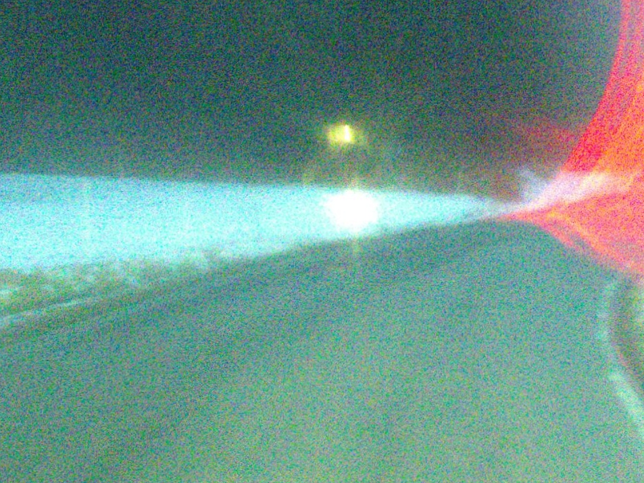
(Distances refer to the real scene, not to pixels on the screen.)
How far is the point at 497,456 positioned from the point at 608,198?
244cm

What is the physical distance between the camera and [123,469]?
37.8 feet

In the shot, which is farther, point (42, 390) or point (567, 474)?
point (42, 390)

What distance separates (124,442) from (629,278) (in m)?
3.68

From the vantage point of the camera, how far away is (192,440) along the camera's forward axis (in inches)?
504

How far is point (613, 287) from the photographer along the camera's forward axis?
10.1m

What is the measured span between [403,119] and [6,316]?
21.1 m

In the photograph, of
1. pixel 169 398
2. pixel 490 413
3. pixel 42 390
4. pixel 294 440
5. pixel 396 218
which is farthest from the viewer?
pixel 396 218

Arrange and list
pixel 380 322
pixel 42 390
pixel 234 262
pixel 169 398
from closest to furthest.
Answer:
1. pixel 169 398
2. pixel 42 390
3. pixel 380 322
4. pixel 234 262

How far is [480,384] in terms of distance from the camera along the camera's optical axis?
51.9 feet

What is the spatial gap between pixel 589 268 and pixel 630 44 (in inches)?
39.7

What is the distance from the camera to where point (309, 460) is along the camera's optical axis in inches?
469

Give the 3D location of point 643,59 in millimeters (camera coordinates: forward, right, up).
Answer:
(10041, 1403, 786)

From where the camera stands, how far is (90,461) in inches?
476

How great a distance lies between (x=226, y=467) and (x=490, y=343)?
768 centimetres

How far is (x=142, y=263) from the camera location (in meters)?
35.7

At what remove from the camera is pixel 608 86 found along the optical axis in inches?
401

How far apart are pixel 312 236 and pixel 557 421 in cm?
3218

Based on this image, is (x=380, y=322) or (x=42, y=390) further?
(x=380, y=322)

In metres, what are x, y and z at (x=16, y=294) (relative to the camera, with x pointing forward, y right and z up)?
(28.03, -3.67, -0.62)

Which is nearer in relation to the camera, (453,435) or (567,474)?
(567,474)

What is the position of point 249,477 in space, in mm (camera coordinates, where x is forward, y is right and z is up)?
(11250, -348, -1137)

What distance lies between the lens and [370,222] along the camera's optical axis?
46239mm
